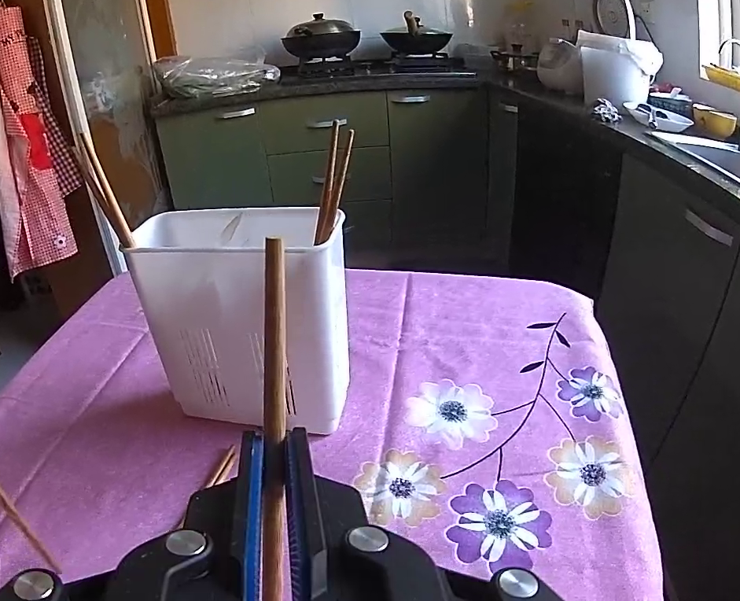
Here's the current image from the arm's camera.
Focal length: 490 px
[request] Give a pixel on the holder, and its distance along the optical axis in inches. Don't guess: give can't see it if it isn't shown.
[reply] [239, 317], 11.8in
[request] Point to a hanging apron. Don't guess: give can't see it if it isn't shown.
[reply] [19, 128]
